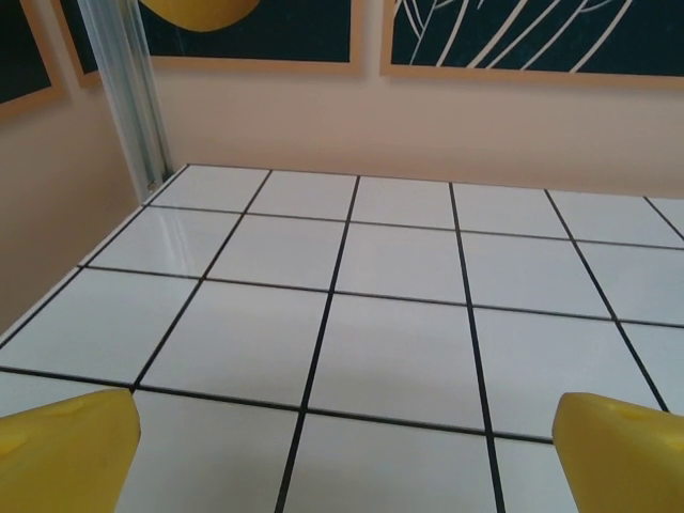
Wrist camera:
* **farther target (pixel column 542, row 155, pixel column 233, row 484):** pixel column 542, row 155
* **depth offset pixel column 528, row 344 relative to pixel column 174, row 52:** -17.4 cm
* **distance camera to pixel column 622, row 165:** 44.6 cm
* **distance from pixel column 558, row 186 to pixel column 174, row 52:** 44.0 cm
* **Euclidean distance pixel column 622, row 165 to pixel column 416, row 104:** 23.0 cm
